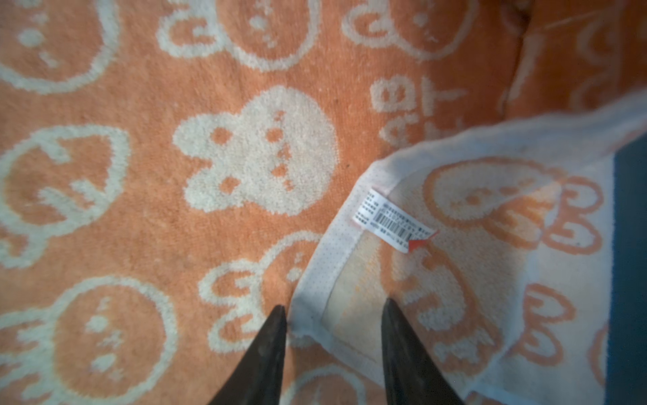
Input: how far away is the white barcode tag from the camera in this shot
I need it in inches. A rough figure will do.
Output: 4
